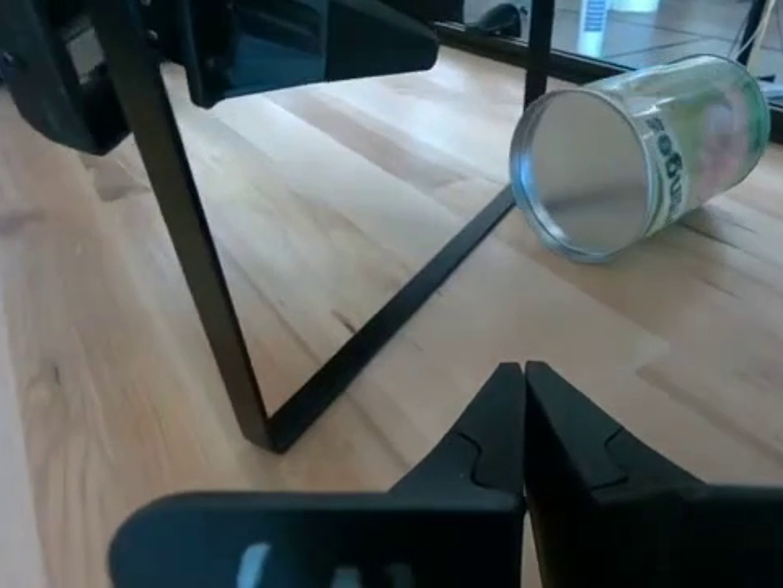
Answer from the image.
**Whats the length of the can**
11.6 cm

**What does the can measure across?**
6.1 cm

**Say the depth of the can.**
19.1 cm

